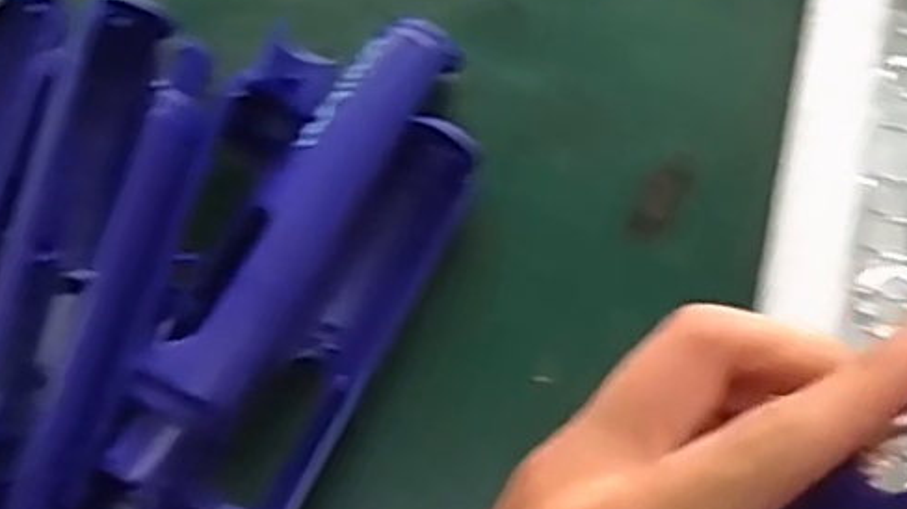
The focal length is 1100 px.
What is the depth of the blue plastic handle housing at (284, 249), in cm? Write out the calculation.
Edge pixels: (444, 33), (120, 503)
True span ≈ 18.1 cm
Span in the image = sqrt((444 - 120)^2 + (503 - 33)^2) = 571 px
Depth = focal length * true span / span in the image = 1100 * 18.1 / 571 = 34.9 cm
